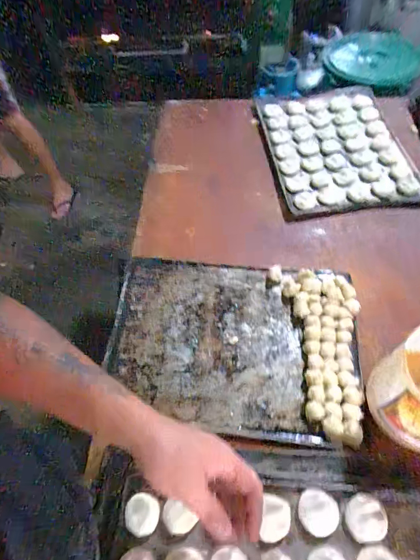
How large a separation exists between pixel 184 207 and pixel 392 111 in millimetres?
619

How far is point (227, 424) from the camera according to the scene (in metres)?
0.538

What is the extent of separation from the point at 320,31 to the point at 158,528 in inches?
86.59

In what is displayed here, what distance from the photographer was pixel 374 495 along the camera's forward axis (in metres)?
0.435

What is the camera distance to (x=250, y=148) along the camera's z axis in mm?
983

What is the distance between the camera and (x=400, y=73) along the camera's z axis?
1.831 metres

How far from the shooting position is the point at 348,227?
80.6 cm

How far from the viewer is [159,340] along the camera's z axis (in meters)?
0.621

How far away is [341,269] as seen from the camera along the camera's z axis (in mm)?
728

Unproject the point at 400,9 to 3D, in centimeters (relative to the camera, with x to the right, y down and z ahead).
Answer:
(90.0, -126.8, 175.2)

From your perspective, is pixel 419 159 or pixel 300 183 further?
pixel 419 159

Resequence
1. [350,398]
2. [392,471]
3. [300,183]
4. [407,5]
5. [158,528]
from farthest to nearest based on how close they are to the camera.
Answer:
1. [407,5]
2. [300,183]
3. [350,398]
4. [392,471]
5. [158,528]

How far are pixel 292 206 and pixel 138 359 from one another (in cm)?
47.1

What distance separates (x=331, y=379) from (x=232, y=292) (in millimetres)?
241

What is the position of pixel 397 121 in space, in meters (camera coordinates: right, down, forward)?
(0.506, -0.424, 0.977)

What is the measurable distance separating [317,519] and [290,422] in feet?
0.469

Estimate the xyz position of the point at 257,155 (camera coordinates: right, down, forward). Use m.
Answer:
(0.131, -0.340, 0.987)

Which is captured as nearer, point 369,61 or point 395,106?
point 395,106

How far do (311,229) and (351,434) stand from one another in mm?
452

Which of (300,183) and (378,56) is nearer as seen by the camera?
(300,183)

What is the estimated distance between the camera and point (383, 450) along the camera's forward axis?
48.4cm

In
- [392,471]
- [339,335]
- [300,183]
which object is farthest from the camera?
[300,183]

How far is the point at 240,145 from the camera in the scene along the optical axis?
3.340 ft
